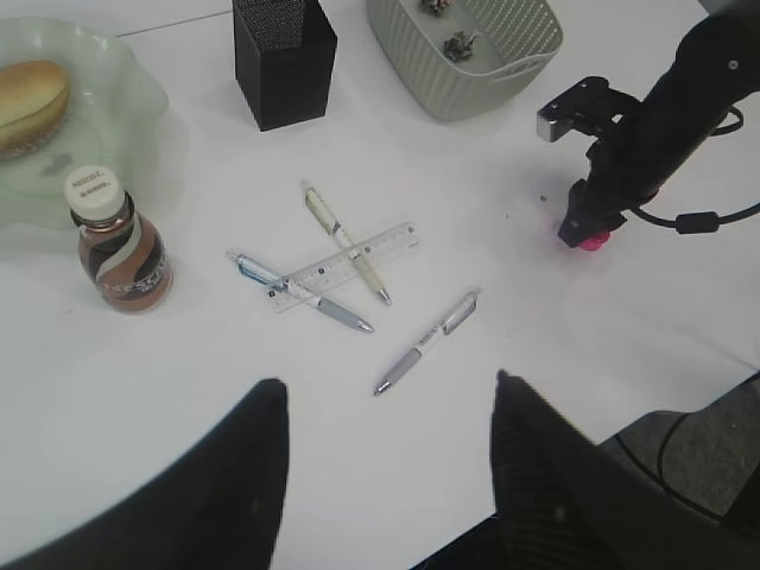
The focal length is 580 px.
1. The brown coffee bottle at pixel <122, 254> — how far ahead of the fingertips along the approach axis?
27.9 centimeters in the pointing direction.
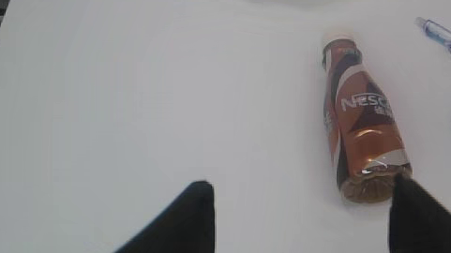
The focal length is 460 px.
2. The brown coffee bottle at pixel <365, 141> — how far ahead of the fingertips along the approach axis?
20.5 centimeters in the pointing direction.
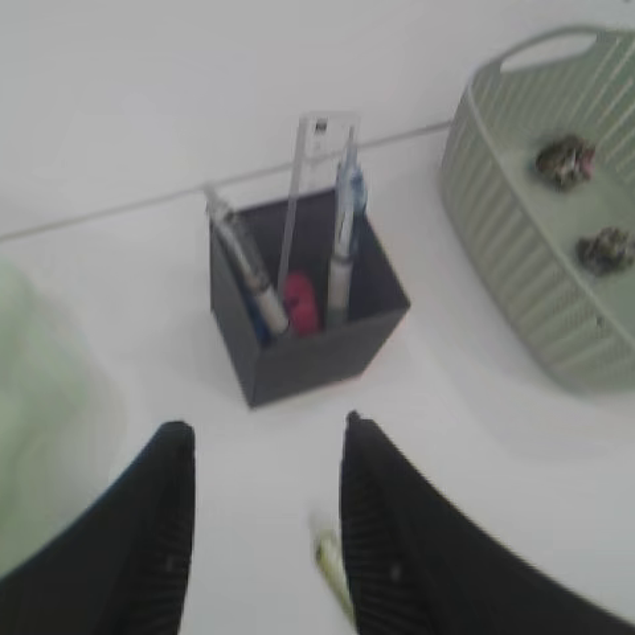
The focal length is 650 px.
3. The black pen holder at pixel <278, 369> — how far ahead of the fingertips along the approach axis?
17.3 centimeters in the pointing direction.
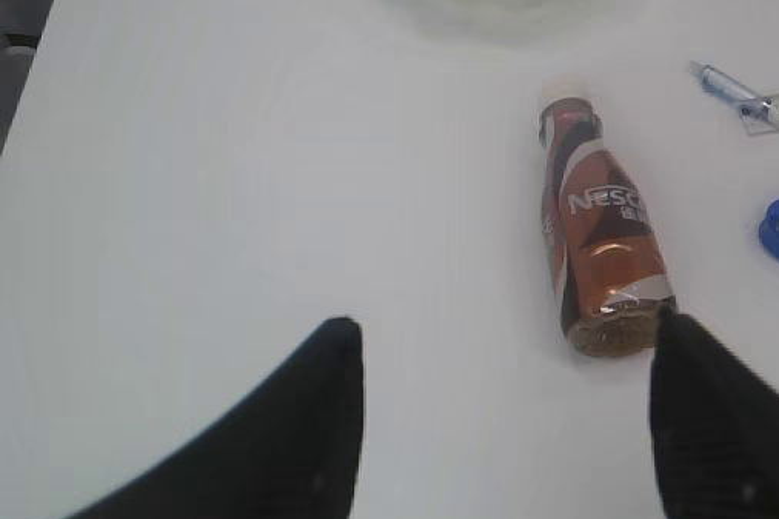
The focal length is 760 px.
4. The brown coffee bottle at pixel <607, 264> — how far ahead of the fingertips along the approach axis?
22.4 centimeters in the pointing direction.
